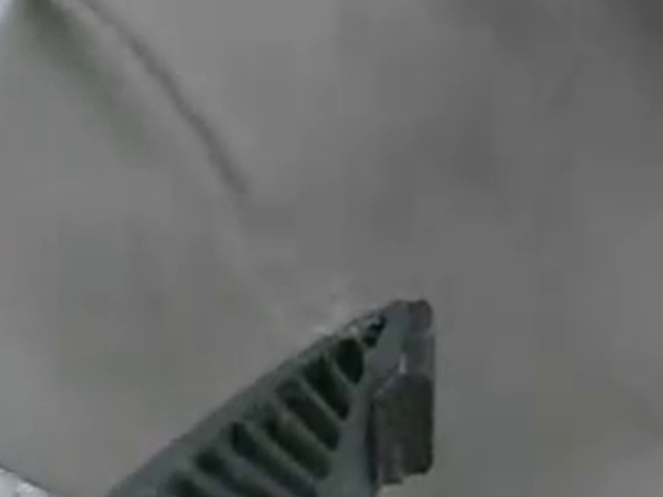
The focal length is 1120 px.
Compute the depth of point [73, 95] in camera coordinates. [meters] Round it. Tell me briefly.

Approximately 0.22 metres.

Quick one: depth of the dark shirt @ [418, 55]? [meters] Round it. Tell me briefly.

Around 0.21 metres.

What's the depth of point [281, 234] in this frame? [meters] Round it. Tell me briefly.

About 0.22 metres.

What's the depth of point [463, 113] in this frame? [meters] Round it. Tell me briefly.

0.22 metres, roughly.

